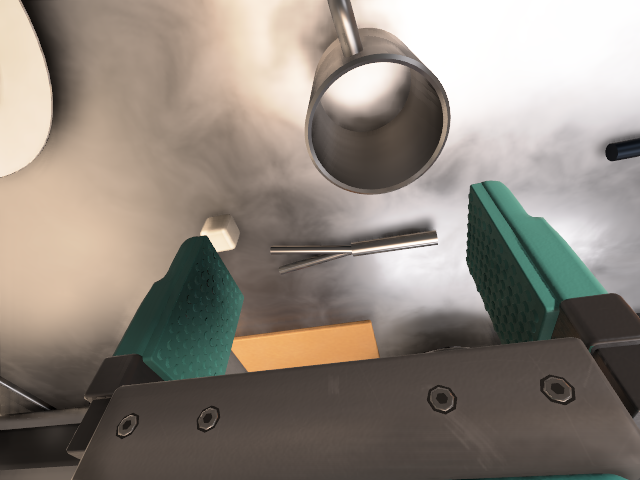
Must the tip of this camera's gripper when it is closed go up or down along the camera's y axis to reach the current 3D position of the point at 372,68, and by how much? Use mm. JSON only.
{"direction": "up", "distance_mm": 134}

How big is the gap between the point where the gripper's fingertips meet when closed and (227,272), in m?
0.048

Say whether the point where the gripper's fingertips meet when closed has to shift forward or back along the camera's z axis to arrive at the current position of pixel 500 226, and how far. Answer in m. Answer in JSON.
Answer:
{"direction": "back", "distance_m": 0.038}

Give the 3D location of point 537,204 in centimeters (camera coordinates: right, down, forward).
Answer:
(21.9, -3.6, 33.8)

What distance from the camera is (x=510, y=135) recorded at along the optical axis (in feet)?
0.960

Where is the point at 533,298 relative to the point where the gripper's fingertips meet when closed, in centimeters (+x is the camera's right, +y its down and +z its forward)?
(4.1, 1.0, -5.4)

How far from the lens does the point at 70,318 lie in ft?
1.584

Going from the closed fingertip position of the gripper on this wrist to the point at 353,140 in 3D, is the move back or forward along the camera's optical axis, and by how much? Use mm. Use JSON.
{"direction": "forward", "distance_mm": 142}

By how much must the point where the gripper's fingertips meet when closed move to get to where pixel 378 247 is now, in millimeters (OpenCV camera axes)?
(55, 5, 228)

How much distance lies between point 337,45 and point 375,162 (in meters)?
0.081

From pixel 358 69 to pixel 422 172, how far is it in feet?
0.343

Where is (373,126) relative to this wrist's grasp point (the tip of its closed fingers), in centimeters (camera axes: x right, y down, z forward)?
(3.8, -10.0, 15.3)

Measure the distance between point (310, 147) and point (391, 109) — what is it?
11.0 cm

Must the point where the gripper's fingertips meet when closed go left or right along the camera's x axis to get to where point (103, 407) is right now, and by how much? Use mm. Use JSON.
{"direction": "left", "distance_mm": 60}

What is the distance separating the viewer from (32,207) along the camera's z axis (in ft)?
1.165

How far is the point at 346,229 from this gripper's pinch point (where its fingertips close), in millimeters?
235

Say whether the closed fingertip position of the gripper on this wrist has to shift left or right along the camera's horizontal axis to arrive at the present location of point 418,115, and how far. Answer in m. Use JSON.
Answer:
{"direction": "right", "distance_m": 0.062}

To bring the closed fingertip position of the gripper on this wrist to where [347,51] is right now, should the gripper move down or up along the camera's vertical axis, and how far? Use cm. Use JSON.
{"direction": "up", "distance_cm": 10.4}

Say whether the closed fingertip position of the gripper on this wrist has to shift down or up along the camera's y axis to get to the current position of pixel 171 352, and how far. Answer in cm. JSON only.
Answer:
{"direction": "down", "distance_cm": 2.9}

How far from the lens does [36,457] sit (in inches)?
22.30
